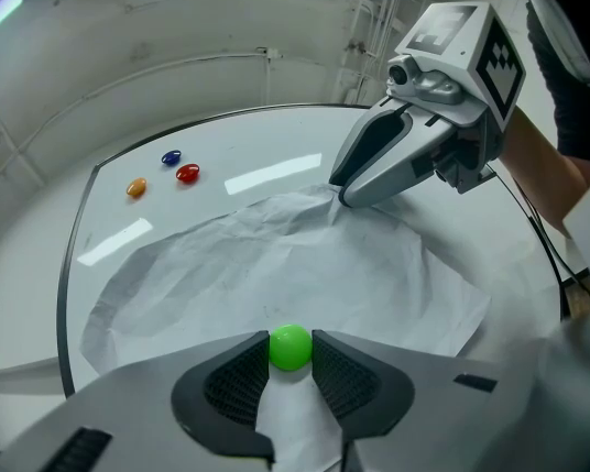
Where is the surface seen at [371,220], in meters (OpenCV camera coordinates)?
(0.076, -0.016, 0.159)

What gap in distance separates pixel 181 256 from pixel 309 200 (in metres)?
0.128

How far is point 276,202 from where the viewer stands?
161 millimetres

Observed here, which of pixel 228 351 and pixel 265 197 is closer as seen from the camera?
pixel 228 351

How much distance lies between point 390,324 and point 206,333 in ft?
0.440

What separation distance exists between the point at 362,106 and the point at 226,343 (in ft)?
1.977

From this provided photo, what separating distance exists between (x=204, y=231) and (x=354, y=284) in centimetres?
13.5

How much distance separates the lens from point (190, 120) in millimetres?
1171

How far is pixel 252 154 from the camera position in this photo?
205 mm

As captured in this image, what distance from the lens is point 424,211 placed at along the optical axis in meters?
0.182

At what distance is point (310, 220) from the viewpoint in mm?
152

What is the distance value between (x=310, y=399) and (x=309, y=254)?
4.12 inches

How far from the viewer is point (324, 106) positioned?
1.142 feet

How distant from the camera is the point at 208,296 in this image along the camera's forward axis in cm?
10.7

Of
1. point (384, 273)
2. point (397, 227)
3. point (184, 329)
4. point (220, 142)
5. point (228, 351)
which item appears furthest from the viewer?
point (220, 142)

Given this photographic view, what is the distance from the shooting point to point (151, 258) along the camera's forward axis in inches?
4.61

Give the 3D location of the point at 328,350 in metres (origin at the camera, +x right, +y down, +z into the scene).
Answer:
(0.020, 0.066, 0.083)

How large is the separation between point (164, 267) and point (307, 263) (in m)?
0.119

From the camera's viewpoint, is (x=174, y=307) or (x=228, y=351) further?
(x=174, y=307)

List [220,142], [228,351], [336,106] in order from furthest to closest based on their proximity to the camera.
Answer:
1. [336,106]
2. [220,142]
3. [228,351]

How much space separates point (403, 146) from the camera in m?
0.102

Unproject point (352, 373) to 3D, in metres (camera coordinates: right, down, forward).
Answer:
(0.027, 0.062, 0.059)
